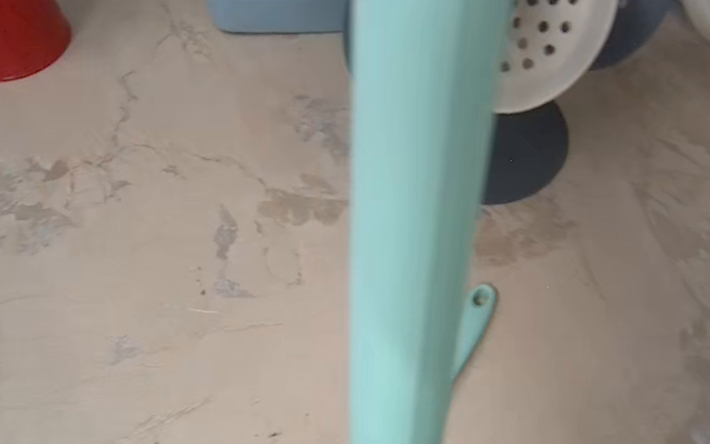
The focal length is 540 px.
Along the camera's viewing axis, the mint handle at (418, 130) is 4.1 centimeters out.
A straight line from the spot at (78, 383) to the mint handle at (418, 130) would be 33.9 centimeters long.
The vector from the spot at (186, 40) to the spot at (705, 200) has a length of 43.8 centimeters.
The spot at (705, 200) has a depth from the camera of 38.7 centimeters.
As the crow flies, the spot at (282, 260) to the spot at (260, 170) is 7.8 centimeters.
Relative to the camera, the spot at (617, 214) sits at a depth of 38.1 centimeters.
